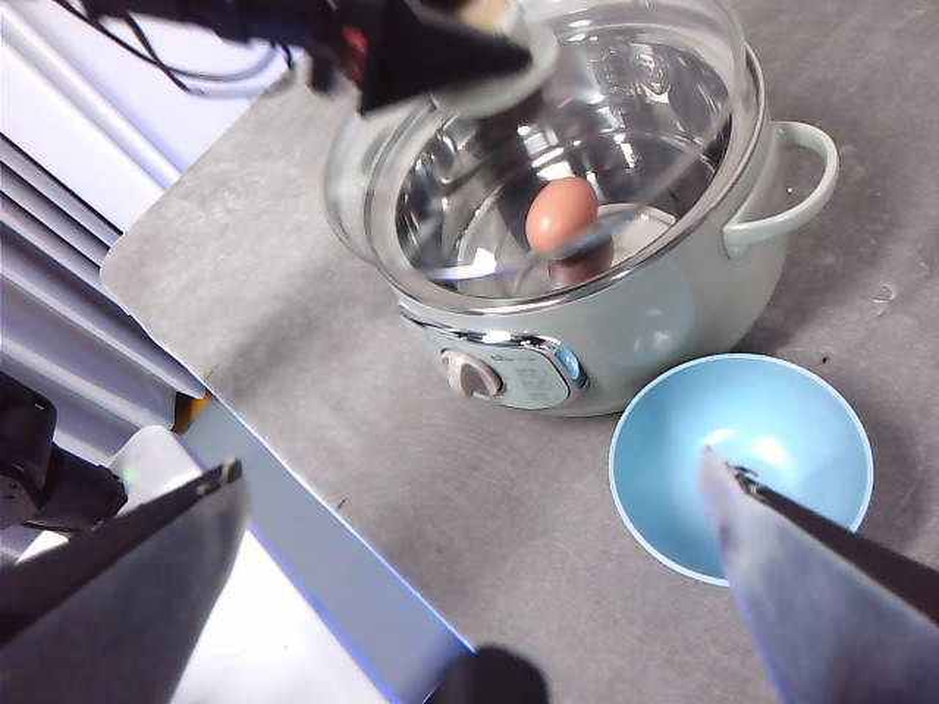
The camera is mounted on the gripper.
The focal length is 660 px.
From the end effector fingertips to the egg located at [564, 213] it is 30.4 cm.
